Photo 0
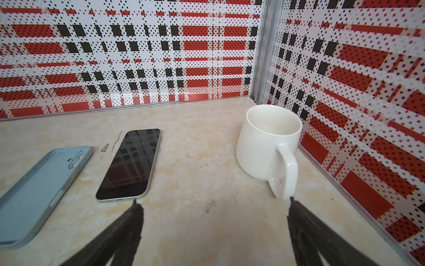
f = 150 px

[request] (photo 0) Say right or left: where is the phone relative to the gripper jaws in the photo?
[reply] left
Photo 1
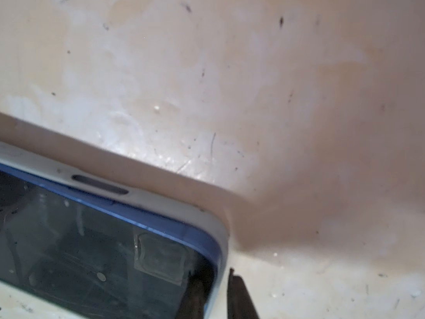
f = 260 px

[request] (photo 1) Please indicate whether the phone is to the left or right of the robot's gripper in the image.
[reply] left
